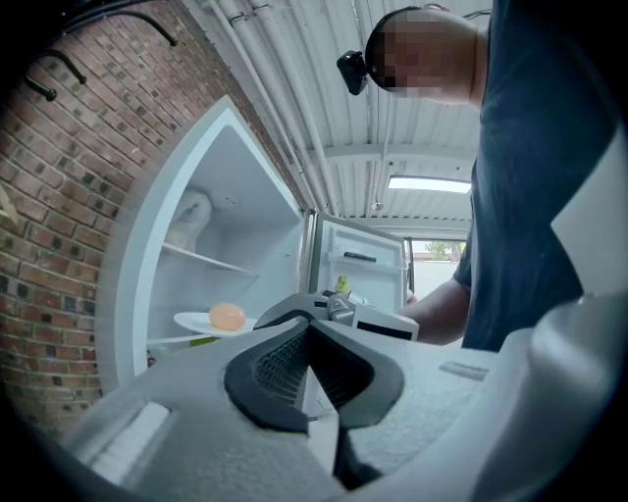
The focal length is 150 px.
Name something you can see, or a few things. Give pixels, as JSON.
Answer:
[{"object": "plate", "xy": [201, 323]}]

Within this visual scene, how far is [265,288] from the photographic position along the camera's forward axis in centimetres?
54.4

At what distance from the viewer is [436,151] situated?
1308 mm

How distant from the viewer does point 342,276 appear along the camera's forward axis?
479 millimetres

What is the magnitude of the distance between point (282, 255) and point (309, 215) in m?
0.194

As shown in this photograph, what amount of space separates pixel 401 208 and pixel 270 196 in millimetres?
3156

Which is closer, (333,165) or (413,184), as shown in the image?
(413,184)

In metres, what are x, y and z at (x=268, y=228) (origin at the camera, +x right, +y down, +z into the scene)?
(-0.191, -0.088, 0.605)

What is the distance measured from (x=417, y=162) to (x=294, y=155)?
5.560 feet

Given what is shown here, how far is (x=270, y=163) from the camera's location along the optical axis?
13.65 inches

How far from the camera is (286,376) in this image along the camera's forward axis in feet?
0.245

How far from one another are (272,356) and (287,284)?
47.4 cm

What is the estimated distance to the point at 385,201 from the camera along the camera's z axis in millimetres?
2655

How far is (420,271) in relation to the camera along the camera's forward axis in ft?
10.078

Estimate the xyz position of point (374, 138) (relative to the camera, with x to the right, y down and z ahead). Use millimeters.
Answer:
(742, -1366, 1493)

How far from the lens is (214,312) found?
184 millimetres

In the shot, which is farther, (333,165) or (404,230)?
(404,230)

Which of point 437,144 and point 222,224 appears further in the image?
point 437,144
